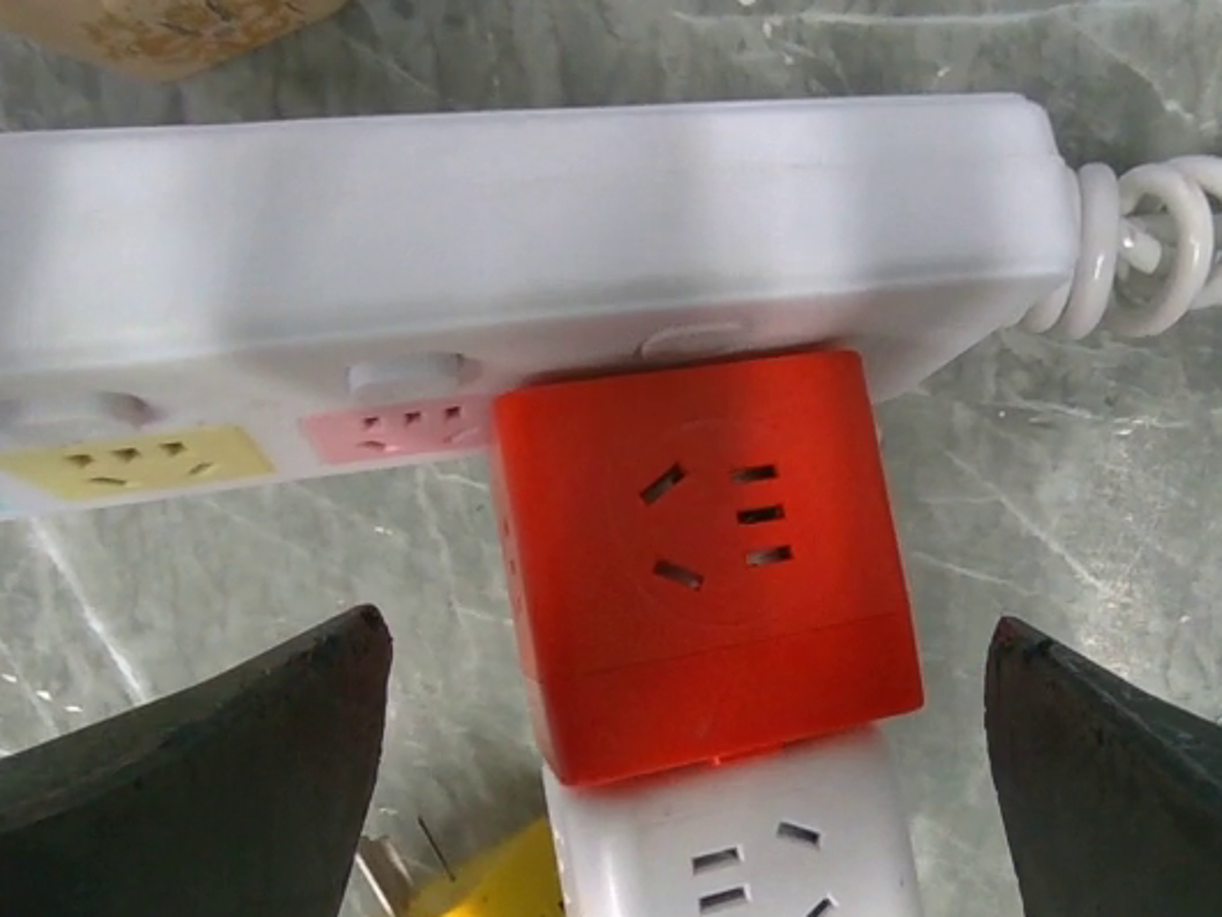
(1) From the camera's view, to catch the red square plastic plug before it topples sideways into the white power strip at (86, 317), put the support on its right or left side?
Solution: left
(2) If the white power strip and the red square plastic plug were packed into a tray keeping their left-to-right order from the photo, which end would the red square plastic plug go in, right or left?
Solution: right
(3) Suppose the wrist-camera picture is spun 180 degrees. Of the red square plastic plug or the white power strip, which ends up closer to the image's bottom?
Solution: the white power strip
